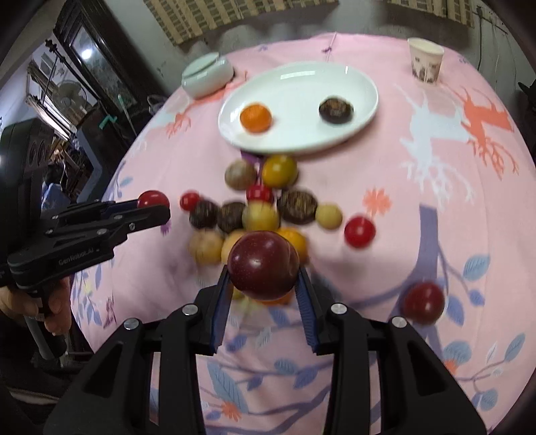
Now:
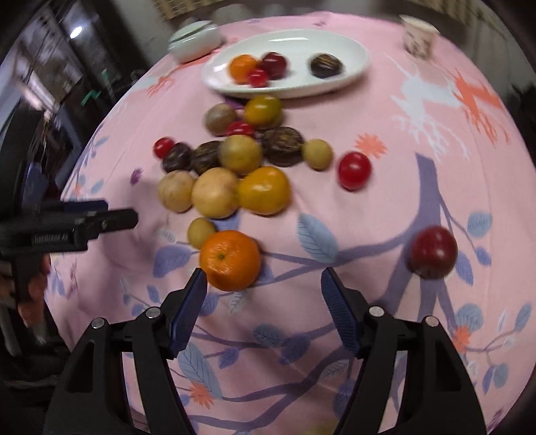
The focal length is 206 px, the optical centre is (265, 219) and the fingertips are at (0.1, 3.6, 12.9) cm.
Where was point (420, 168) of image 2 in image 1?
[422, 219]
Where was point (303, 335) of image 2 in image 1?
[312, 367]
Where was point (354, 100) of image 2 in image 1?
[363, 148]
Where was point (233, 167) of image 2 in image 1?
[255, 230]
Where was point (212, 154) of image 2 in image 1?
[235, 216]
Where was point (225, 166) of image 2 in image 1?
[248, 229]
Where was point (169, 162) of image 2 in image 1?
[197, 218]
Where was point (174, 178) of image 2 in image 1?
[203, 240]
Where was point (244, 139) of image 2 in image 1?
[263, 207]
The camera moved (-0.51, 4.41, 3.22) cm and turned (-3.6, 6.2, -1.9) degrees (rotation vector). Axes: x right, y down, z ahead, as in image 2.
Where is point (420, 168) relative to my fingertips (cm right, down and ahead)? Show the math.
Match in image 1: (422, 219)
Lens distortion: too large to triangulate
Depth ≈ 15.4 cm
Right of the camera ≈ 15.0 cm
Down from the camera ≈ -4.9 cm
From the fingertips = (right, down, depth) − fingertips = (15.0, -4.9, 15.4) − (0.1, 3.6, 12.9) = (14.9, -8.5, 2.5) cm
Between the fingers? no
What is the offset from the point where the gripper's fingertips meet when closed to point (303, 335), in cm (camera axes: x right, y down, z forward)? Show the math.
Match in image 1: (312, 367)
Lens distortion: too large to triangulate
Depth ≈ 13.0 cm
Right of the camera ≈ 2.8 cm
Down from the camera ≈ 8.4 cm
From the fingertips = (right, down, depth) − fingertips = (2.8, 8.4, 13.0) − (0.1, 3.6, 12.9) = (2.7, 4.8, 0.1) cm
Between the fingers? no
